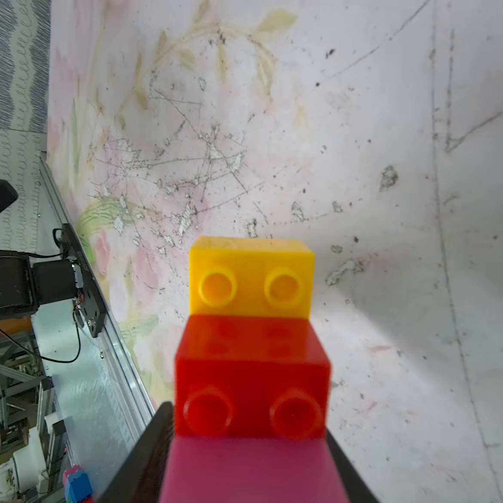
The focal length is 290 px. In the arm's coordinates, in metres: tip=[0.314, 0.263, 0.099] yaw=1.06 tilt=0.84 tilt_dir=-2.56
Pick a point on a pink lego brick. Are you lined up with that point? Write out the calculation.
Pink lego brick: pixel (289, 489)
Where the gripper would land if it went straight down: (346, 339)
Gap right in the image ≈ 0.036 m, ignoring height (the point only appears left of the landing spot because of the viewpoint)
Gap up in the image ≈ 0.015 m, ignoring height (the point only appears below the landing spot because of the viewpoint)
Image right, in the arm's axes = (cos(yaw), sin(yaw)) = (cos(1.06), sin(1.06)) = (0.489, 0.872)
Image up, in the arm's axes = (-sin(yaw), cos(yaw)) = (-0.872, 0.489)
Move = gap right * image right + gap up * image up = 0.036 * (0.489, 0.872) + 0.015 * (-0.872, 0.489) = (0.005, 0.039) m
Goal = tip + move = (0.314, 0.263) + (0.005, 0.039) = (0.319, 0.302) m
Length of the move = sqrt(0.005^2 + 0.039^2) = 0.039 m
Lined up (within 0.02 m)? 0.039 >= 0.02, so no
